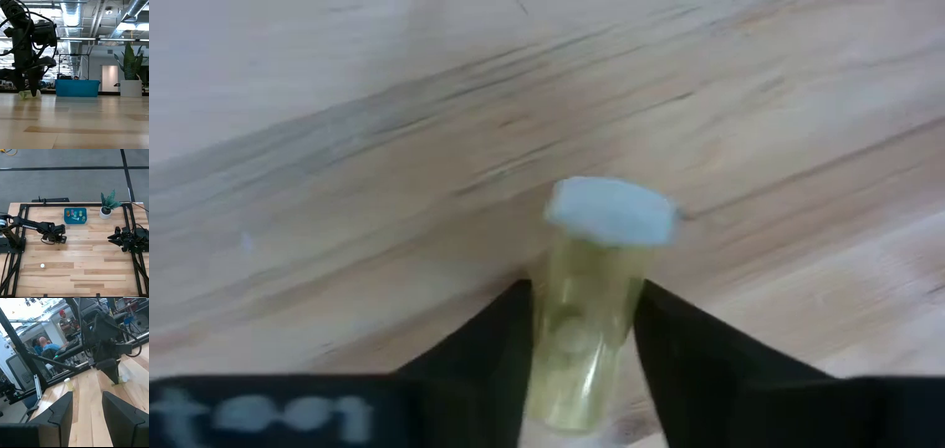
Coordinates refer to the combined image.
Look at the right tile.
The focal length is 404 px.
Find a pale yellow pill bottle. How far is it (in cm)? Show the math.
Location: (587, 312)
Edges: (538, 418), (623, 181)
Apparent span = sqrt((623 - 538)^2 + (418 - 181)^2) = 252 px
Physical span: about 6.4 cm
Depth = focal length * physical span / apparent span = 404 * 6.4 / 252 = 10.3 cm
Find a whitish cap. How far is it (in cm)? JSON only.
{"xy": [612, 211], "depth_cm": 9.3}
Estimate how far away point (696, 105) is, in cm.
10.0
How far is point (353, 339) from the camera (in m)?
0.100
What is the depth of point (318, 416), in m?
0.035
